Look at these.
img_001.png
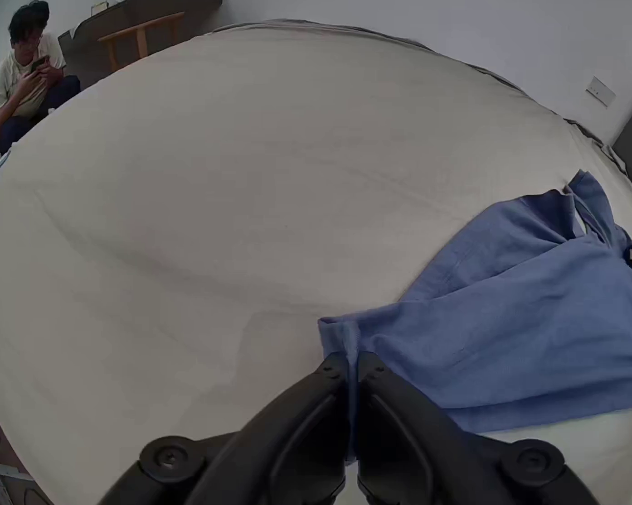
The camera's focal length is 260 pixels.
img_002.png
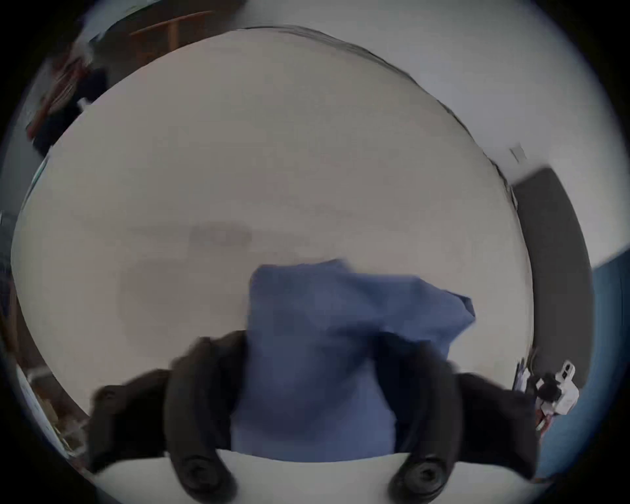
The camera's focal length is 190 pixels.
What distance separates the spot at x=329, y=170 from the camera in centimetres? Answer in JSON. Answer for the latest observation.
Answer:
{"value_cm": 20.0}
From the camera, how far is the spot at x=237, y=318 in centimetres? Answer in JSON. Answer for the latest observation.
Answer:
{"value_cm": 13.5}
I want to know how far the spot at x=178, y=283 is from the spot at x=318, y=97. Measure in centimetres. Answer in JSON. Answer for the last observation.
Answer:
{"value_cm": 31.3}
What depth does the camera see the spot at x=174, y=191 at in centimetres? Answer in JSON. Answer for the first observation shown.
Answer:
{"value_cm": 21.5}
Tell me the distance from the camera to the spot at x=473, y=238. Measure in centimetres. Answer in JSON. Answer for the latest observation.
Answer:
{"value_cm": 31.3}
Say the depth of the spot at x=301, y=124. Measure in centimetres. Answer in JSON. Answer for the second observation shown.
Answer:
{"value_cm": 20.2}
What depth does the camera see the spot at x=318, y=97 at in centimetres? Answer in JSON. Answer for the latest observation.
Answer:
{"value_cm": 23.0}
